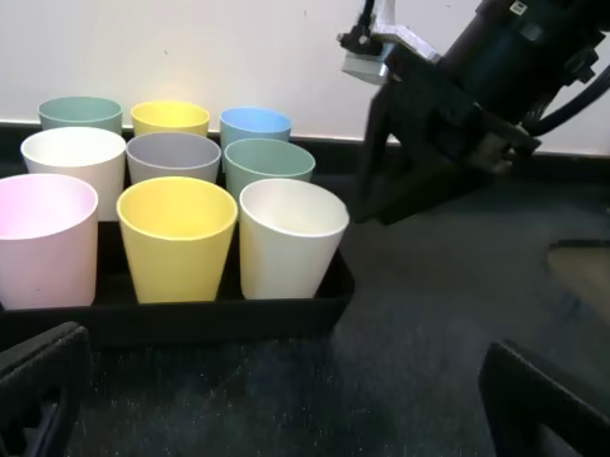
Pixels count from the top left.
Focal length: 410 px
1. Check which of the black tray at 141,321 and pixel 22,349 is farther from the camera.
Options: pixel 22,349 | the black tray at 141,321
the black tray at 141,321
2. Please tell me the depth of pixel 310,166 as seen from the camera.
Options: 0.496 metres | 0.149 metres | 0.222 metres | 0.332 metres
0.332 metres
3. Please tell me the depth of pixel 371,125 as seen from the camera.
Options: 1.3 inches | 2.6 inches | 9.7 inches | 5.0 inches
9.7 inches
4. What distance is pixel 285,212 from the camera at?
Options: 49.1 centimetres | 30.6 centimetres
30.6 centimetres
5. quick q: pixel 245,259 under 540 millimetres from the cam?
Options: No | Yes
Yes
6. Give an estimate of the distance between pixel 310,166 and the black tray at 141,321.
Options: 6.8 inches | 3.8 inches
6.8 inches
